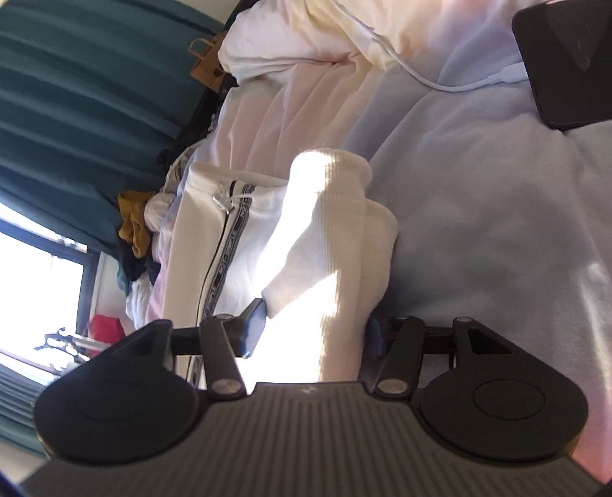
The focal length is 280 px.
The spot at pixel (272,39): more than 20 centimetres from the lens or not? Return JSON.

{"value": true}

